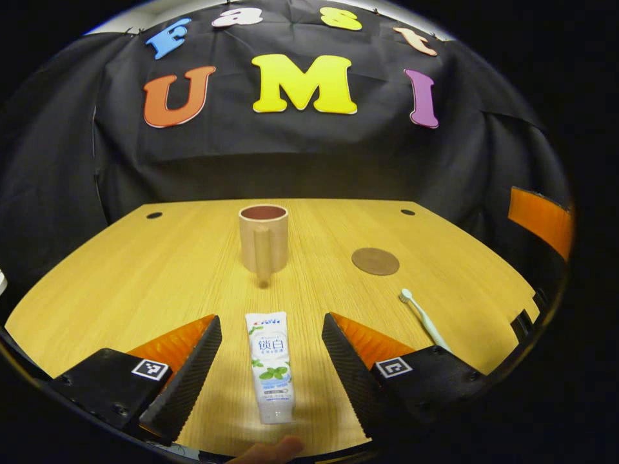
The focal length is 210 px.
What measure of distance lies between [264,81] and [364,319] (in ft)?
2.42

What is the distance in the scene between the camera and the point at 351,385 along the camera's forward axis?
81 millimetres

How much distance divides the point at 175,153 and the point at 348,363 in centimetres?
75.7

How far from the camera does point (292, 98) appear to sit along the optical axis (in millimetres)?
517

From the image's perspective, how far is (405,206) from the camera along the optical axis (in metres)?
0.71

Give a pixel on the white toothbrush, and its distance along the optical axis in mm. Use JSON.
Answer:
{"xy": [425, 320], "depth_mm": 213}

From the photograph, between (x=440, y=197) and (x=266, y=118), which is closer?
(x=266, y=118)

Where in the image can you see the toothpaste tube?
(269, 366)

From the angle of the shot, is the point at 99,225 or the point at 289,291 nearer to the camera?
the point at 289,291

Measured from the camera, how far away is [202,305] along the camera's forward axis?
231 mm

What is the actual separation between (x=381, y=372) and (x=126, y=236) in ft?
2.02

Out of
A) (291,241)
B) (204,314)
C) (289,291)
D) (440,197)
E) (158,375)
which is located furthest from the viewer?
(440,197)

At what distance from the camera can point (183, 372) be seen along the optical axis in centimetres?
6.2

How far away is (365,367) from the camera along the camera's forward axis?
7.8 centimetres

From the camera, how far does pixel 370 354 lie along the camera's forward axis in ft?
0.30

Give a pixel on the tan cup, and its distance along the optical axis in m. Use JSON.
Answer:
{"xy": [262, 238], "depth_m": 0.263}

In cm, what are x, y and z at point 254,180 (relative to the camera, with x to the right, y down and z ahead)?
(-17.6, -19.3, 64.0)

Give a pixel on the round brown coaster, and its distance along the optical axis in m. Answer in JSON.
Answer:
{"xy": [375, 261], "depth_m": 0.360}

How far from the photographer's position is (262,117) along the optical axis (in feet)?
1.78

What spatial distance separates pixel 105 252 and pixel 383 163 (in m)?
0.89

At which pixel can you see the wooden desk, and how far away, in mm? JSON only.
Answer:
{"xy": [140, 283], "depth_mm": 241}

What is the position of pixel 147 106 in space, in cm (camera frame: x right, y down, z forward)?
(-54.6, -53.4, 42.9)
